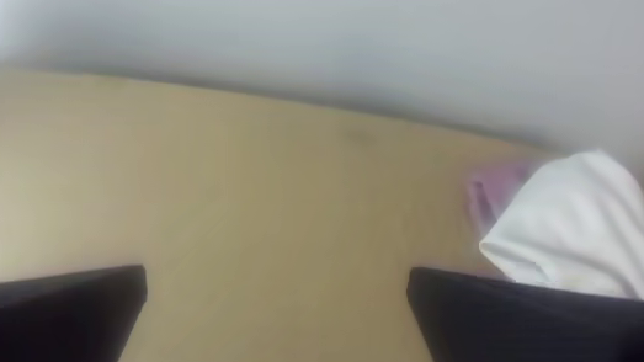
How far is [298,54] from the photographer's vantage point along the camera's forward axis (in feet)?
1.831

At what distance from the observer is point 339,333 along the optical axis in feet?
0.992

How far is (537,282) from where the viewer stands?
0.311 m

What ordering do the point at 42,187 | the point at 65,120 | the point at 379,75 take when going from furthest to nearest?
the point at 379,75, the point at 65,120, the point at 42,187

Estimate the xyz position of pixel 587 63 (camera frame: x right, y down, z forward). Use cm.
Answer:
(39.2, -16.6, 51.1)

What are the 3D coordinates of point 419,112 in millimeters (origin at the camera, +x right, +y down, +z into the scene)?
(144, -100, 608)

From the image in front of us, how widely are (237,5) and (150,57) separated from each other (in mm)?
165

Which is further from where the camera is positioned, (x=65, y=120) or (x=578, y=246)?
(x=65, y=120)

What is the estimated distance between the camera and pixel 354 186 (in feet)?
1.319

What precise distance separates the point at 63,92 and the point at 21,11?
0.807ft

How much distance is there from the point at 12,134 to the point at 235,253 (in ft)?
1.000

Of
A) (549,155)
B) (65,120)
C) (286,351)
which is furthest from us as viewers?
(549,155)

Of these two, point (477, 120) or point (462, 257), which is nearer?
point (462, 257)

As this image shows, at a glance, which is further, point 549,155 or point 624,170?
point 549,155

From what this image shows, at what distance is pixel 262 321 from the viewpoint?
29.9 cm

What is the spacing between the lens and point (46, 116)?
0.411 m

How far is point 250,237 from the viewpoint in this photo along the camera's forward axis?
13.72 inches

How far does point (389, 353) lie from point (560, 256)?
6.23 inches

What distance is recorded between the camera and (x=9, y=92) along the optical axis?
43.3cm

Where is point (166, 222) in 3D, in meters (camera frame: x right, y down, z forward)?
(-0.133, 0.036, 0.345)

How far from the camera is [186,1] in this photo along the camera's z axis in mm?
510

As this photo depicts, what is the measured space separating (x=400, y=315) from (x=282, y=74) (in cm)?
38.6

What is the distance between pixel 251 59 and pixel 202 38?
76 millimetres
